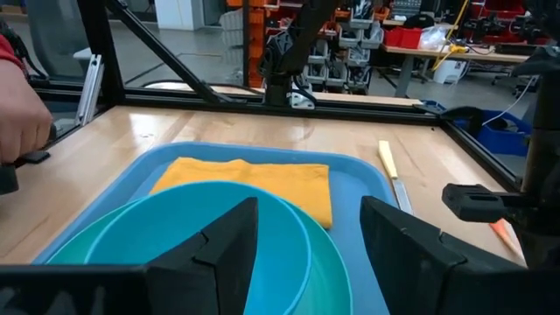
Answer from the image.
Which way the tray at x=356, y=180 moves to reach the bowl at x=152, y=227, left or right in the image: left.
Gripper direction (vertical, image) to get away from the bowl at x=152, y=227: up.
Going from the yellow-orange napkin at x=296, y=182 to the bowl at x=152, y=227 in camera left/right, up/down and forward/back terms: 0.126m to the left, 0.024m down and 0.154m back.
